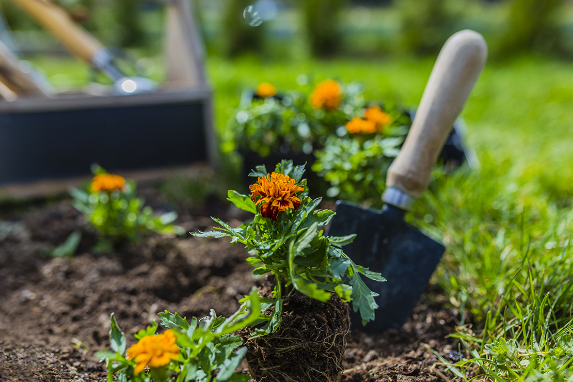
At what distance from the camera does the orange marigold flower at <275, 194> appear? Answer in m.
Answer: 0.326
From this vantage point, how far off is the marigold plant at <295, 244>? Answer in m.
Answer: 0.324
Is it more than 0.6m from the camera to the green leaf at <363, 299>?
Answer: no
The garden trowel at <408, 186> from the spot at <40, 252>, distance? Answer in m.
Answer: 0.408
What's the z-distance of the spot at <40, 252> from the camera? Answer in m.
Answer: 0.560
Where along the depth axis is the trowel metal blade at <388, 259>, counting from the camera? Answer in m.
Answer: 0.443
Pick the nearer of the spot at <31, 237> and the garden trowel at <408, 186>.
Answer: garden trowel at <408, 186>
